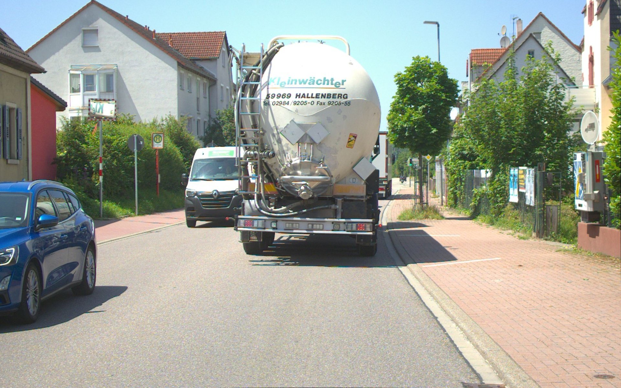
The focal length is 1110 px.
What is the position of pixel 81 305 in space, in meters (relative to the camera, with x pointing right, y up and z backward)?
(-2.73, -1.39, -13.38)

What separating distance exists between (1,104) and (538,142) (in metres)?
15.0

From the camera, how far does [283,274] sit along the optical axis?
17.1 meters

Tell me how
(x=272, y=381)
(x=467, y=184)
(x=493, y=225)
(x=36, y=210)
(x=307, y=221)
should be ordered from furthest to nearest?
1. (x=467, y=184)
2. (x=493, y=225)
3. (x=307, y=221)
4. (x=36, y=210)
5. (x=272, y=381)

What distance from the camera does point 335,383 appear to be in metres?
8.21

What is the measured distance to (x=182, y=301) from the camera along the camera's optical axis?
13.1 metres

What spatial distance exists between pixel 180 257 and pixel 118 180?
1818 cm

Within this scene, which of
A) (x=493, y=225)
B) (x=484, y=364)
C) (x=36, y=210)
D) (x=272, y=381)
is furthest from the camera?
(x=493, y=225)

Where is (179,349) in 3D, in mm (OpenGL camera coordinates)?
(-1137, -1388, -9731)

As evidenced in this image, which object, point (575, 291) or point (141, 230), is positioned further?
point (141, 230)

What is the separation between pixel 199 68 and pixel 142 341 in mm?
62264

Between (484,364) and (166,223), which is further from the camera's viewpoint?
(166,223)

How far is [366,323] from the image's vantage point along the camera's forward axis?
11471 millimetres

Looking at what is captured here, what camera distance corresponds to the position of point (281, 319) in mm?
11769

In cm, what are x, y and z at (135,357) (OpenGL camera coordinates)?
(-147, -141, -938)

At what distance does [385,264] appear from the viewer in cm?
1948

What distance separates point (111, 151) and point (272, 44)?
1761 centimetres

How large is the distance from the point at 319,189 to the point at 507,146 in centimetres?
1327

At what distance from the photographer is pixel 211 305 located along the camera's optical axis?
512 inches

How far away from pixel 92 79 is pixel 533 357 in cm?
6247

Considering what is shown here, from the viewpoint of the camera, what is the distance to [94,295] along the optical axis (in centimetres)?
1425

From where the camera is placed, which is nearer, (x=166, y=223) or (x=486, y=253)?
(x=486, y=253)

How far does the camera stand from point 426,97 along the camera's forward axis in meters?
34.8
